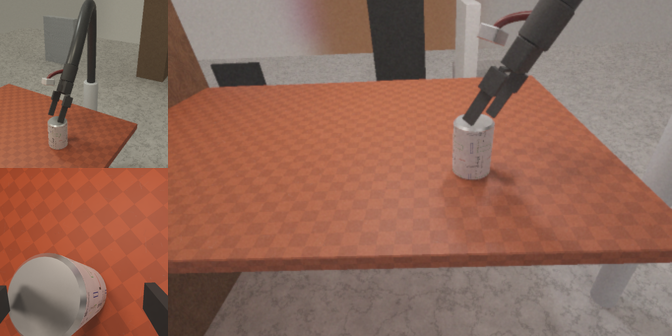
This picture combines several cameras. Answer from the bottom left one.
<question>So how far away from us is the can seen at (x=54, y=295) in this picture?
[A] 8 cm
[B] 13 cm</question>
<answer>B</answer>
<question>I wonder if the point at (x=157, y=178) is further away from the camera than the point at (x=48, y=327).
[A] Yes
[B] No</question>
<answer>A</answer>
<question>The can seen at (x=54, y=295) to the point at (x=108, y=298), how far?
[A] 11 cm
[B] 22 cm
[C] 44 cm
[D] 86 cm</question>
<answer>A</answer>
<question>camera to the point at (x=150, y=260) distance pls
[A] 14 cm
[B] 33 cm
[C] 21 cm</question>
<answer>C</answer>
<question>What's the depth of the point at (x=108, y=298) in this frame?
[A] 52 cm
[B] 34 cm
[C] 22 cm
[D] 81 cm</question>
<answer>C</answer>
